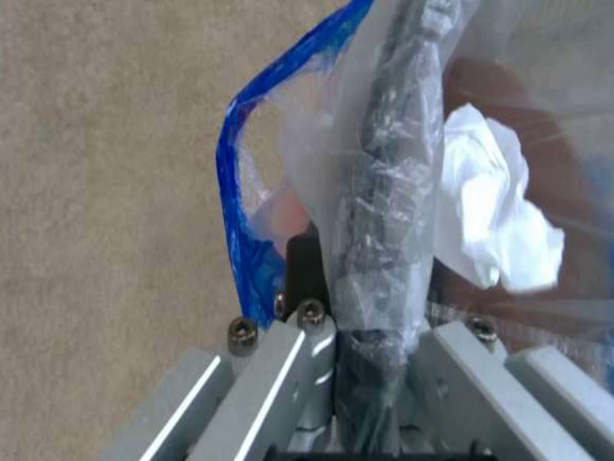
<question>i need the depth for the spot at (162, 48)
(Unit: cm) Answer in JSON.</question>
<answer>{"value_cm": 41.7}</answer>
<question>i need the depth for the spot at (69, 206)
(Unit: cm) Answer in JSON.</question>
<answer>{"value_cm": 37.0}</answer>
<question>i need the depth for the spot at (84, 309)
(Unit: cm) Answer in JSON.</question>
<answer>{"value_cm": 36.5}</answer>
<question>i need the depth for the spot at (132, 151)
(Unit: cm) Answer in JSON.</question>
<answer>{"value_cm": 39.5}</answer>
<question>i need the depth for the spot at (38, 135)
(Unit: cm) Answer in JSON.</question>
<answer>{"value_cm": 36.7}</answer>
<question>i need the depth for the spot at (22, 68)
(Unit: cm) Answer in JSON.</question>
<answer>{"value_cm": 36.9}</answer>
